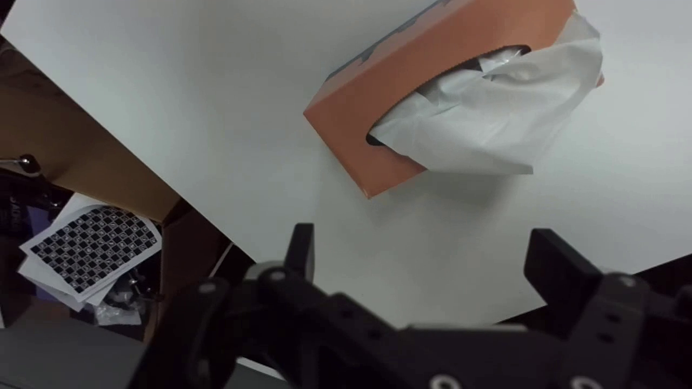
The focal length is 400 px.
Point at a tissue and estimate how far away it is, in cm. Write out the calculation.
Pixel: (486, 119)
Edges: (412, 159), (601, 70)
Apparent size = √((601 − 412)² + (159 − 70)²) = 209 px
True size ≈ 15.8 cm
Distance = focal length × true size ÷ apparent size = 400 × 15.8 ÷ 209 = 30.2 cm
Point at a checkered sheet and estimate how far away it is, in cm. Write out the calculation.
Pixel: (94, 251)
Edges: (71, 215), (114, 277)
Apparent size = √((114 − 71)² + (277 − 215)²) = 75 px
True size ≈ 21.0 cm
Distance = focal length × true size ÷ apparent size = 400 × 21.0 ÷ 75 = 112.0 cm
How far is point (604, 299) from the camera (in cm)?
10.0
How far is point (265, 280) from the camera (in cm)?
11.2
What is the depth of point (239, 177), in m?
0.595
